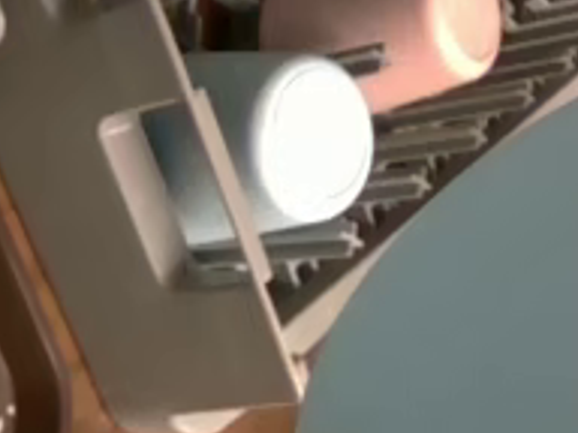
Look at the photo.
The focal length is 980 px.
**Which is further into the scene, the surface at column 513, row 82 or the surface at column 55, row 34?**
Between the surface at column 55, row 34 and the surface at column 513, row 82, the one that lies farther from the camera is the surface at column 513, row 82.

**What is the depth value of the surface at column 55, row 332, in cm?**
The distance from the camera to the surface at column 55, row 332 is 35.4 cm.

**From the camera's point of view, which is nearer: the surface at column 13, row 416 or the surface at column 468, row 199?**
Of the surface at column 13, row 416 and the surface at column 468, row 199, the one in front from the camera's view is the surface at column 468, row 199.

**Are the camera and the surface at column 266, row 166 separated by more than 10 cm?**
Yes

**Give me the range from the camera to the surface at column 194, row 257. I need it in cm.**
From the lens, the surface at column 194, row 257 is about 33.6 cm away.

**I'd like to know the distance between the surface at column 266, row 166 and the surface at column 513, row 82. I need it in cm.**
The 3D distance between the surface at column 266, row 166 and the surface at column 513, row 82 comes to 30.3 cm.

